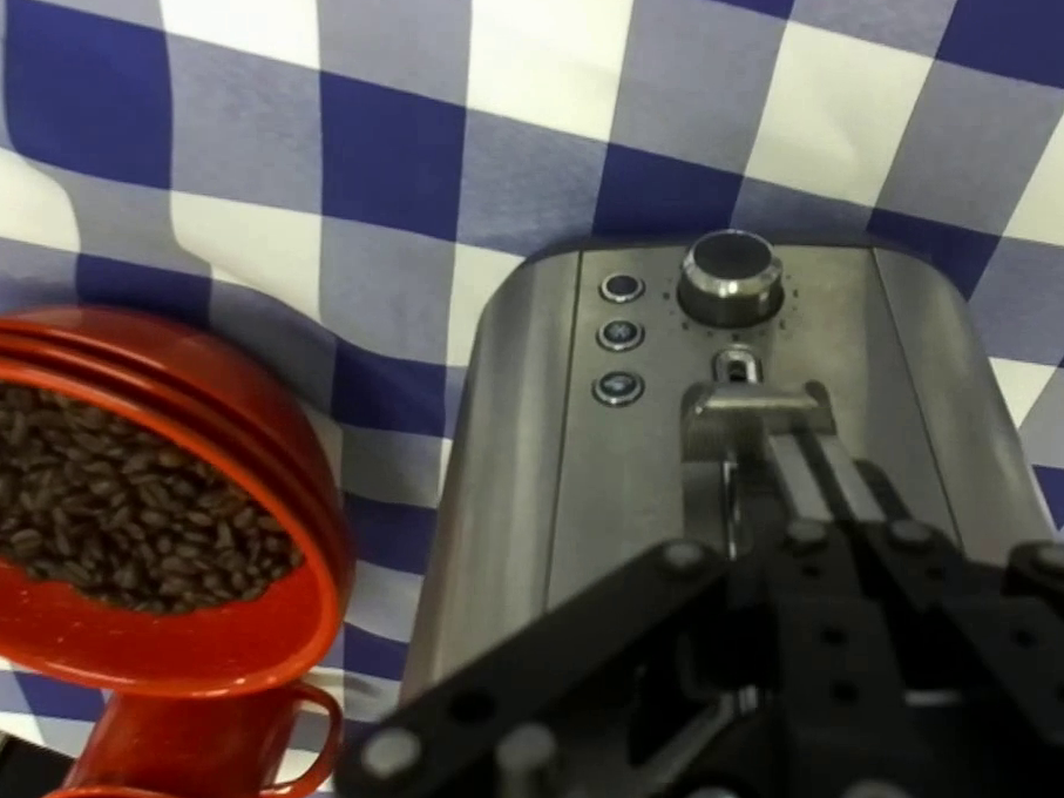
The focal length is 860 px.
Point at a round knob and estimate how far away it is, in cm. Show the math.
Location: (731, 283)
Edge pixels: (678, 279), (781, 279)
Size in pixels = 781 - 678 = 103 px
True size ≈ 2.5 cm
Distance from the camera = focal length * true size / size in pixels = 860 * 2.5 / 103 = 20.9 cm
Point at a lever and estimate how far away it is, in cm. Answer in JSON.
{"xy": [754, 413], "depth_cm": 16.9}
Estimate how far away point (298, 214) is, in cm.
25.3
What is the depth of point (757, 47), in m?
0.219
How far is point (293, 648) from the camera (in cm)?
29.1
